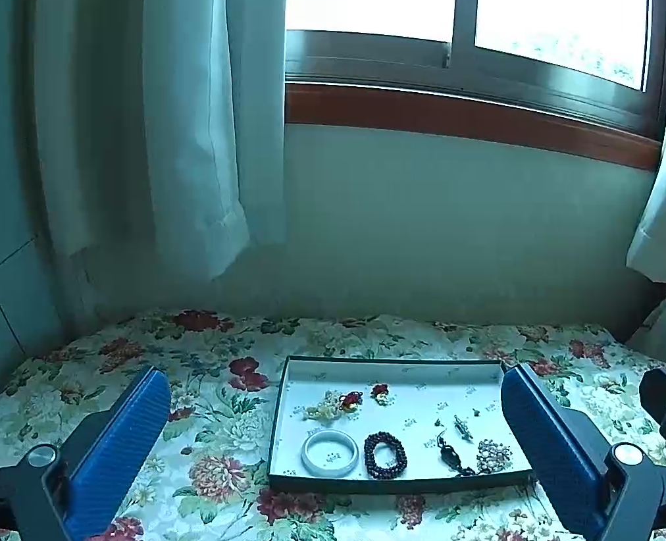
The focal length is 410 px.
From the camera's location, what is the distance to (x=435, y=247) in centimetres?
75.8

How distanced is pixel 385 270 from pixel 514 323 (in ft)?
1.083

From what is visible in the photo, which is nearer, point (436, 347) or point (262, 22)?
point (262, 22)

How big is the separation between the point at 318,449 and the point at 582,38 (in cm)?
95.9

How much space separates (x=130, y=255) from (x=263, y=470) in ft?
1.719

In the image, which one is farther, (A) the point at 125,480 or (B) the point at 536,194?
(B) the point at 536,194

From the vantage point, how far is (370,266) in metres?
0.772

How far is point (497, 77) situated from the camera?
712 millimetres

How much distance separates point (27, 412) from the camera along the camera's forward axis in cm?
44.7

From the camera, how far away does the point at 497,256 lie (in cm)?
76.9

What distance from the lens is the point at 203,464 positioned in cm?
43.4

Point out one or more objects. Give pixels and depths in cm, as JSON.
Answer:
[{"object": "tray", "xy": [280, 428], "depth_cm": 48.4}]

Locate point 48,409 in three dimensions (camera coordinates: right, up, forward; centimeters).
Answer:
(-41.7, -20.8, 46.2)

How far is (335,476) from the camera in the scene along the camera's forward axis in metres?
0.434

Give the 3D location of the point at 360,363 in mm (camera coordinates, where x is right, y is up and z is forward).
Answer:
(40, -136, 581)

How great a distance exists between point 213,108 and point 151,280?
42.1cm

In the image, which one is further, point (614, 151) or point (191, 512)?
point (614, 151)

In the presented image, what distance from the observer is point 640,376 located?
0.572 metres
